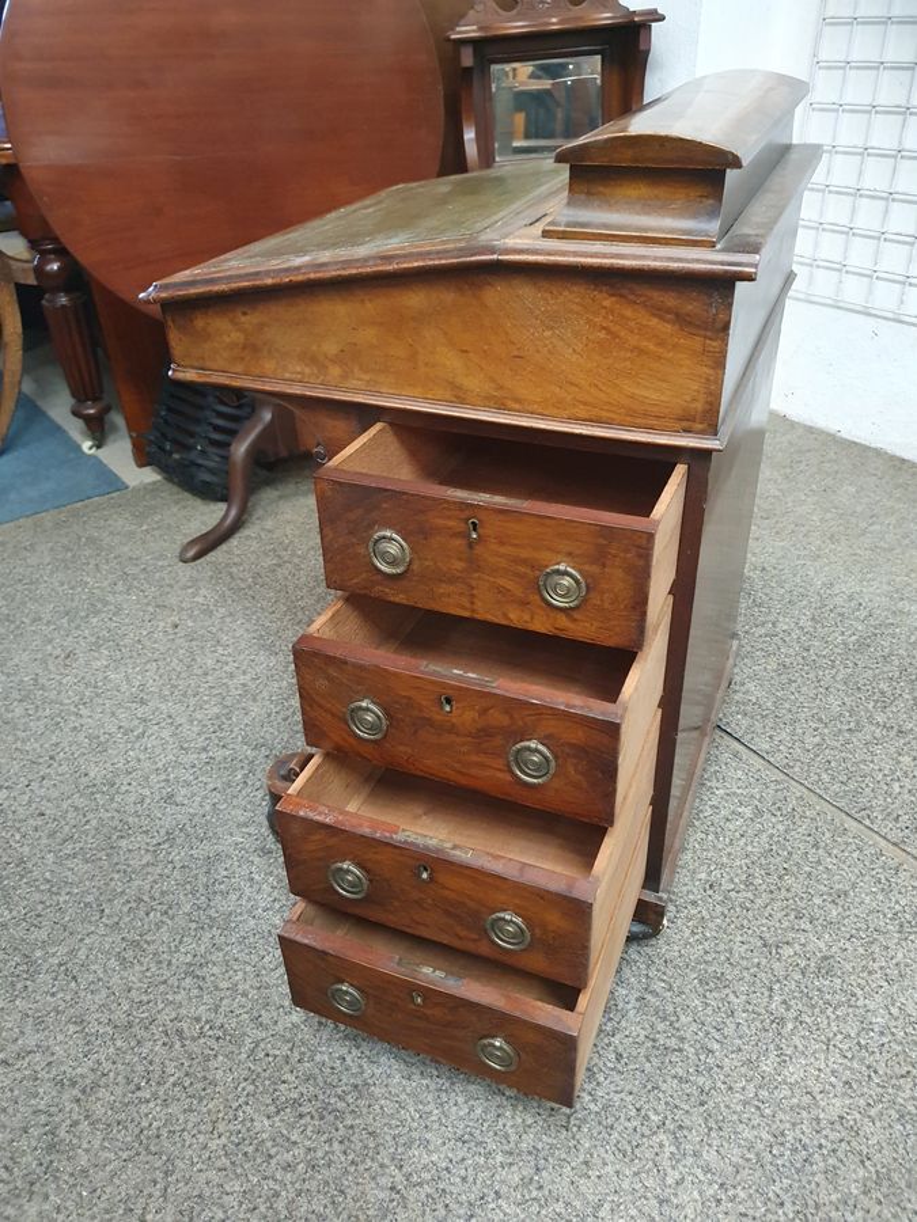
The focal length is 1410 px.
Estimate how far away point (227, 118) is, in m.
2.174
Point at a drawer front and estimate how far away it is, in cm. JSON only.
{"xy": [466, 876], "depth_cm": 122.9}
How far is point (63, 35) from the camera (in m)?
2.017
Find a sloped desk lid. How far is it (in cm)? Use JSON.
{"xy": [568, 208], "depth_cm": 119.5}
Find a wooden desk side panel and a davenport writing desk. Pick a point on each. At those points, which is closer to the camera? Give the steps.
Wooden desk side panel: pixel (717, 596), depth ≈ 157.6 cm
Davenport writing desk: pixel (516, 553), depth ≈ 120.1 cm
Compare the depths: 120.1 < 157.6
Answer: davenport writing desk
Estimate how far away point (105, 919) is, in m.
1.569
